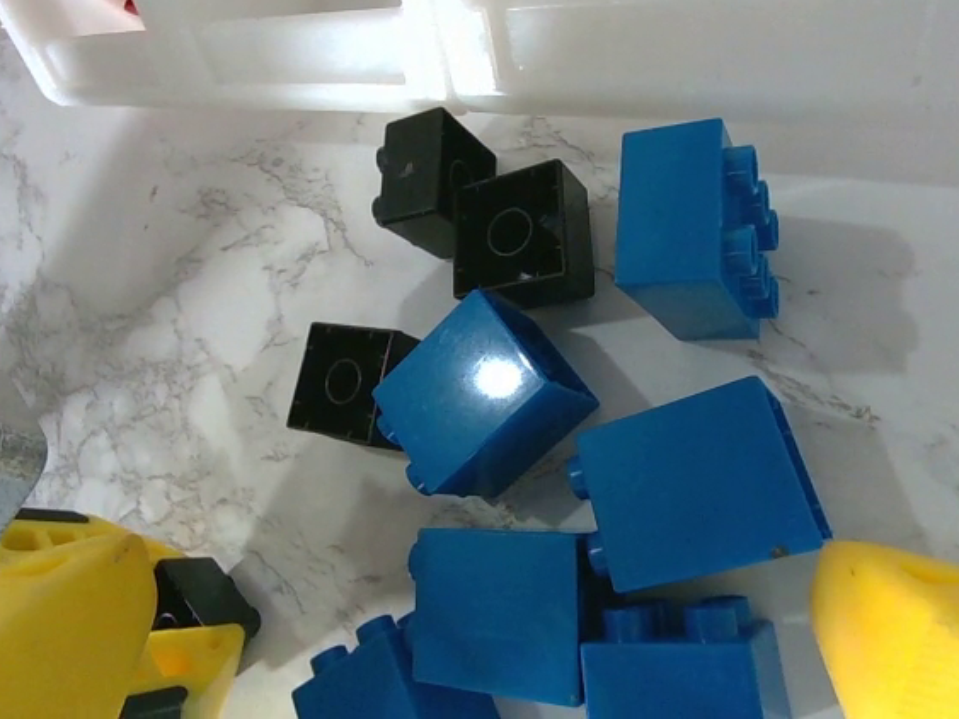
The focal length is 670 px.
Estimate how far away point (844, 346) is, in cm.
14.6
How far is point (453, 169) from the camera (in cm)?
18.3
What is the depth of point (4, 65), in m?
0.43
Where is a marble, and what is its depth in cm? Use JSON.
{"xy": [143, 263], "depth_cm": 29.1}
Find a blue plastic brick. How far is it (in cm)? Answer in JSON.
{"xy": [695, 217], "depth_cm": 12.1}
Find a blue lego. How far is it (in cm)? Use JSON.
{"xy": [484, 396], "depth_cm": 15.2}
